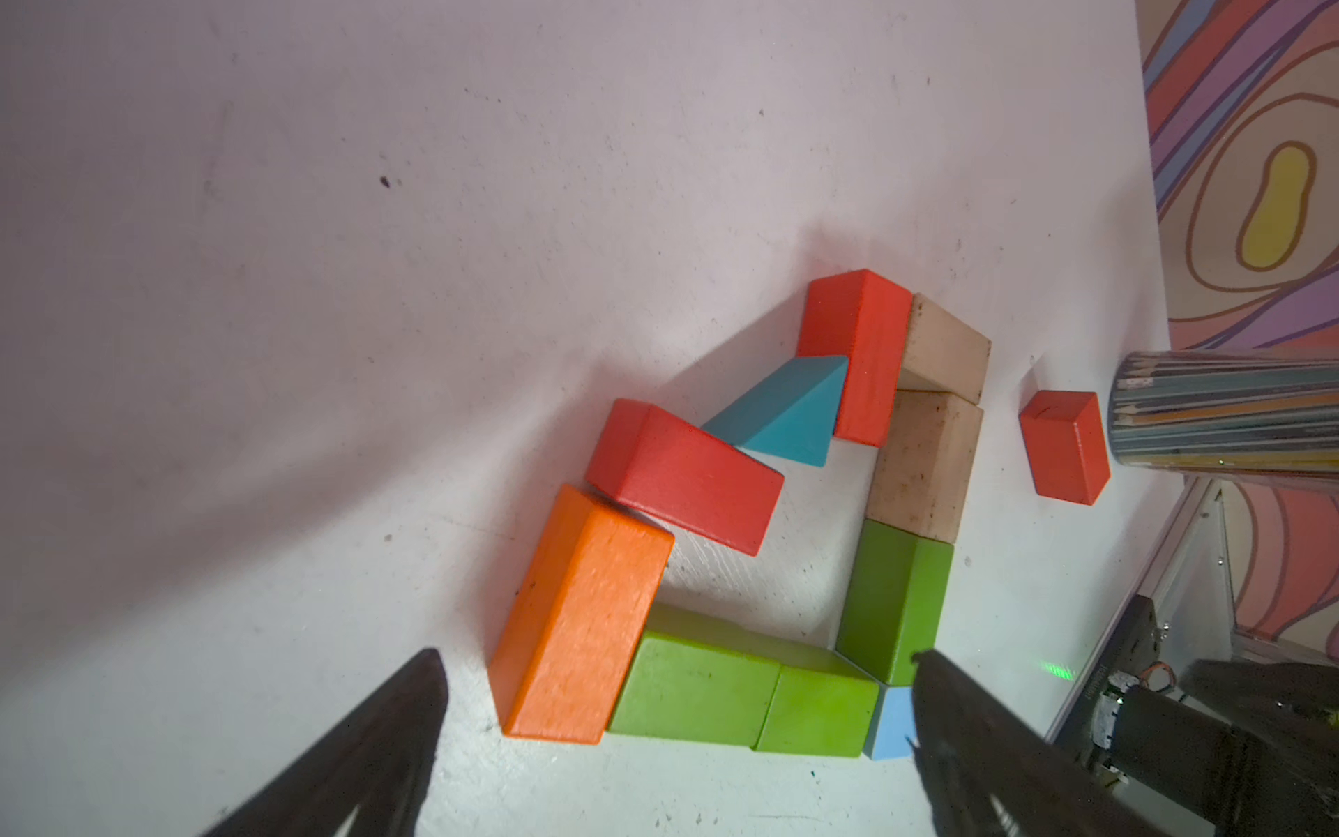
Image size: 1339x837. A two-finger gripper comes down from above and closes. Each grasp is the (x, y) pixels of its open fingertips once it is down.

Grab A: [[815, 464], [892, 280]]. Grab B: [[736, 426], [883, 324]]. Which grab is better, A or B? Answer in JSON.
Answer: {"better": "A", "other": "too_narrow"}

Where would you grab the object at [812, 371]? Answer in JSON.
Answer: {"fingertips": [[782, 758], [799, 601]]}

